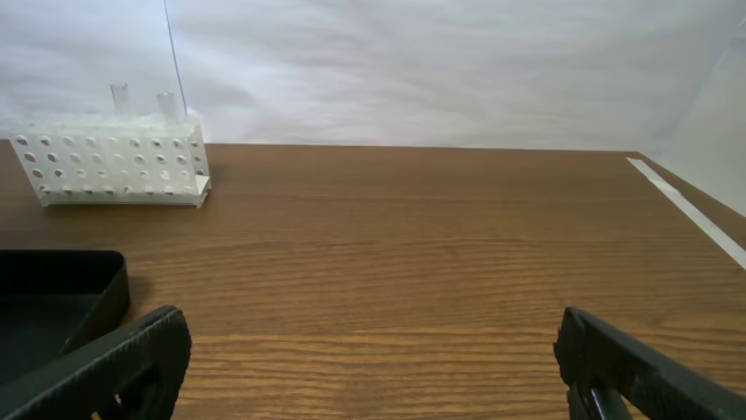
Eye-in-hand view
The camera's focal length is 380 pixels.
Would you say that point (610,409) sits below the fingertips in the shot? Yes.
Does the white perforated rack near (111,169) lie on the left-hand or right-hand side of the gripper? Left, I think.
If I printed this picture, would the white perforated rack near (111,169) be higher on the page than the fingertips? Yes.
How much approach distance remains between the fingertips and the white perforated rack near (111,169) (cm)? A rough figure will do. About 29 cm.
